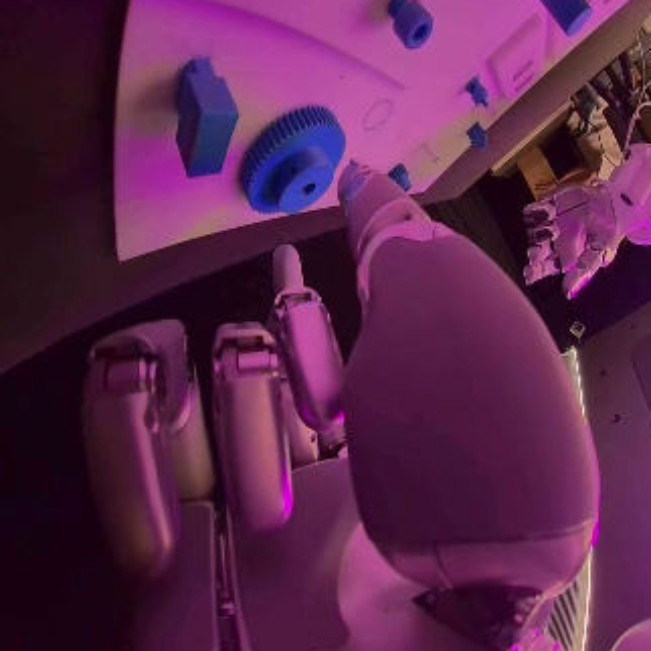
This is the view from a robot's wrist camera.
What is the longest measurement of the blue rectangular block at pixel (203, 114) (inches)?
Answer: roughly 1.3 in
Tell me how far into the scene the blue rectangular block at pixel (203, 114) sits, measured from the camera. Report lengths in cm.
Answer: roughly 6.1 cm
